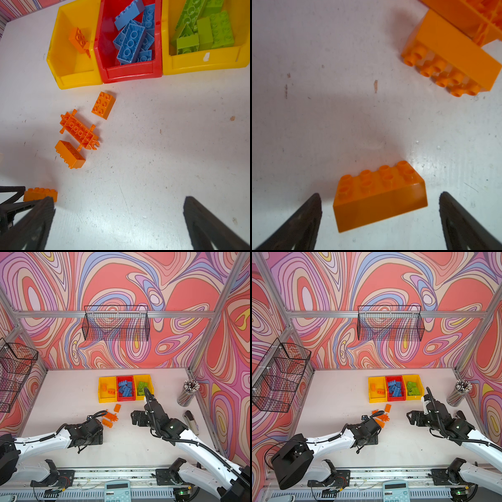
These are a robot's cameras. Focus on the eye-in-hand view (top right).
> Say how far the tool tip is from the orange brick at <380, 207>.
0.004 m.
